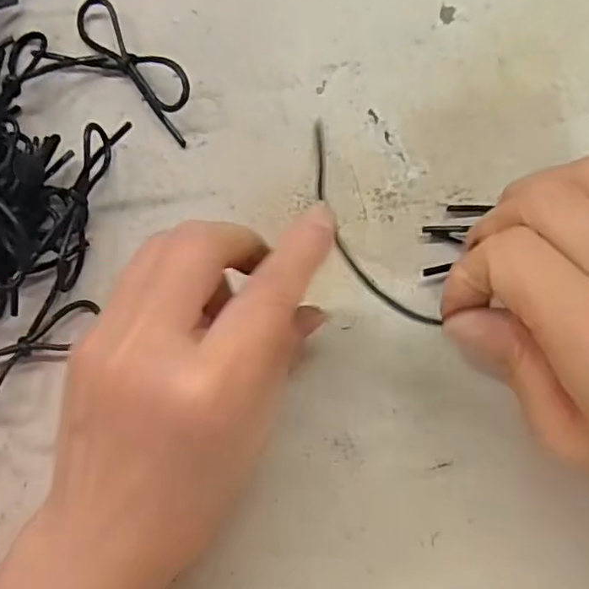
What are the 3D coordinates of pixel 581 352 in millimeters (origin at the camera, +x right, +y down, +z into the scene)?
(81, 17, 166)

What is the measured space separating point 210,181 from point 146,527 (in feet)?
0.51

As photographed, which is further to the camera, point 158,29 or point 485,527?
point 158,29

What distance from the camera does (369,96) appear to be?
269 mm

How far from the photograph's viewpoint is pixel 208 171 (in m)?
0.26

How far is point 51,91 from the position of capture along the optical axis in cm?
27.1

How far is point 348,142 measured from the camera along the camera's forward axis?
0.27m

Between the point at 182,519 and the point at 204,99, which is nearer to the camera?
the point at 182,519

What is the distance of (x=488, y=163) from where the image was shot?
262mm

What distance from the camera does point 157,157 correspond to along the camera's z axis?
0.26 metres

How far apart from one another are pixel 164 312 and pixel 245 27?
17.2 centimetres

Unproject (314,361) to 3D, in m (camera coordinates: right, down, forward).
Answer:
(0.008, 0.029, 0.244)

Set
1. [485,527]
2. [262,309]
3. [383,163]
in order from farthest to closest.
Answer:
[383,163], [485,527], [262,309]

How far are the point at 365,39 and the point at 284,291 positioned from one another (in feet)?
0.50

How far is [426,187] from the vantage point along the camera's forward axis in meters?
0.26

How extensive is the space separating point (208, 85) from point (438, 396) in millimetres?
172

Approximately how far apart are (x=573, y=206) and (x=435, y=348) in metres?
0.08

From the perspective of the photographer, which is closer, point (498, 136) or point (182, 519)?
point (182, 519)

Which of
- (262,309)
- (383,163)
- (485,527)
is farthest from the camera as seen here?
(383,163)

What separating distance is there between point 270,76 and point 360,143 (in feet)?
0.17

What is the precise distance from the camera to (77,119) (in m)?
0.27

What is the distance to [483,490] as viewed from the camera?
9.17 inches

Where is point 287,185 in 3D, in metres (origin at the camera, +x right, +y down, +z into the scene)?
(-0.004, -0.048, 0.261)
